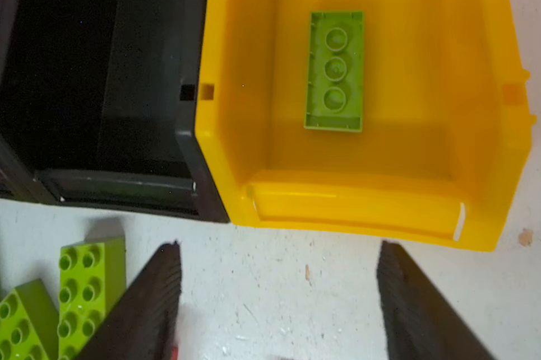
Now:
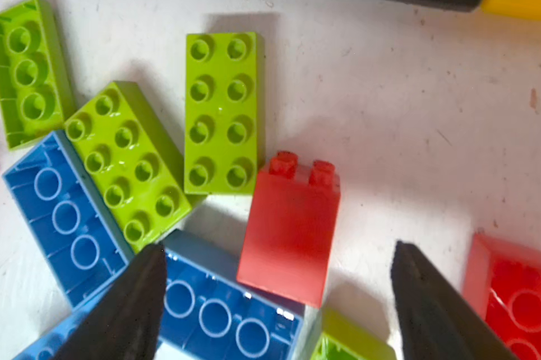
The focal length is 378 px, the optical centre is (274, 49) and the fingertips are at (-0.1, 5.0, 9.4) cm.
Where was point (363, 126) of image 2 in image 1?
[193, 304]
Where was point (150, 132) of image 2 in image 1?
[38, 327]
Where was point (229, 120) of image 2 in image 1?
[85, 316]
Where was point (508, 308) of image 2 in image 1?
out of view
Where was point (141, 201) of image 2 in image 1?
out of view
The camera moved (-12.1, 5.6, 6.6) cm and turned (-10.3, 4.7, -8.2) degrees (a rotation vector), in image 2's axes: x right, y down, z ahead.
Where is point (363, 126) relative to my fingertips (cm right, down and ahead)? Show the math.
Match in image 1: (193, 304)
Lens distortion: small
With the camera's turn undone = (193, 304) rotated by (10.3, -4.7, 8.2) degrees = (140, 205)
Disparity in x = 140 − 363 = -223 px
Pixels from centre = 140 − 274 = -134 px
Depth = (focal length × move right − pixels from centre × move ahead) / disparity = (378 × (-12.1) − (-134) × 6.6) / (-223) = (-4573.8 − (-884.4)) / (-223) = -3689.4 / (-223) = 16.5 cm
Right of the camera ≈ 3.9 cm
Down from the camera ≈ 3.1 cm
Offset = (right, down, depth) − fingertips = (3.9, 3.1, 16.5) − (-0.1, 5.0, 9.4) = (4.0, -1.9, 7.1) cm
Between the fingers? no
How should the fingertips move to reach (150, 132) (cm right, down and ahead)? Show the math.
Match in image 1: (38, 327)
Lens distortion: small
With the camera's turn undone = (38, 327) rotated by (10.3, -4.7, 8.2) degrees = (-12, 211)
Disparity in x = -12 − 150 = -162 px
Pixels from centre = -12 − 274 = -286 px
Depth = (focal length × move right − pixels from centre × move ahead) / disparity = (378 × (-12.1) − (-286) × 6.6) / (-162) = (-4573.8 − (-1887.6)) / (-162) = -2686.2 / (-162) = 16.6 cm
Right of the camera ≈ -5.4 cm
Down from the camera ≈ 3.4 cm
Offset = (right, down, depth) − fingertips = (-5.4, 3.4, 16.6) − (-0.1, 5.0, 9.4) = (-5.3, -1.6, 7.2) cm
Between the fingers? no
